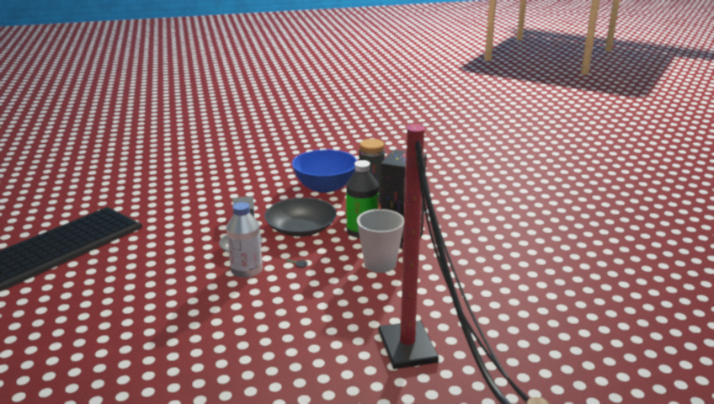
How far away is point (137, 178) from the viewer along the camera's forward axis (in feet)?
5.722

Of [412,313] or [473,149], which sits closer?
[412,313]

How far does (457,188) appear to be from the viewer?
168.2 centimetres

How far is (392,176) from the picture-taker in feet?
4.468

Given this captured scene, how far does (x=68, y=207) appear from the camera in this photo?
1.600 metres

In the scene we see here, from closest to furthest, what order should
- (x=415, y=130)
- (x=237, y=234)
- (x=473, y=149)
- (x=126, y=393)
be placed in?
(x=415, y=130) < (x=126, y=393) < (x=237, y=234) < (x=473, y=149)

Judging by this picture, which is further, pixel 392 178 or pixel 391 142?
pixel 391 142

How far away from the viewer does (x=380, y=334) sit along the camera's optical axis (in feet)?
3.800

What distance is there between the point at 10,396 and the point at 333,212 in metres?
0.721

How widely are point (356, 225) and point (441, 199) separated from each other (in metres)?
0.272

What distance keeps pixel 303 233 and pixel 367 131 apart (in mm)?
672

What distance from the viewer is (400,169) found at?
1349 millimetres

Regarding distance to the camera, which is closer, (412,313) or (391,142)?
(412,313)

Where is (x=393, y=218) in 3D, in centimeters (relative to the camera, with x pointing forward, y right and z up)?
(136.3, 7.3, -3.3)

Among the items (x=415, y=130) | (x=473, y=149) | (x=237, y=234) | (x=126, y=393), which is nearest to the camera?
(x=415, y=130)

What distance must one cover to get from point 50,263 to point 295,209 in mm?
519

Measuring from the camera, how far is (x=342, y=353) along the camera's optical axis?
113.2 centimetres

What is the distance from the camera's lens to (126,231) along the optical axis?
147.8 cm

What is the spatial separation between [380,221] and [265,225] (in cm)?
28.6

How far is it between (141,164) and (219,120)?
0.363 m

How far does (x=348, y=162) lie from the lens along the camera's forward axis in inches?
67.48

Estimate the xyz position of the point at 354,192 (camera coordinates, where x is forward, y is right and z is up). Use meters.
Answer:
(1.422, -0.004, 0.020)

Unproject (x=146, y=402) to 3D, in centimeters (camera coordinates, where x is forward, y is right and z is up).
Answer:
(103.1, -31.5, -30.1)
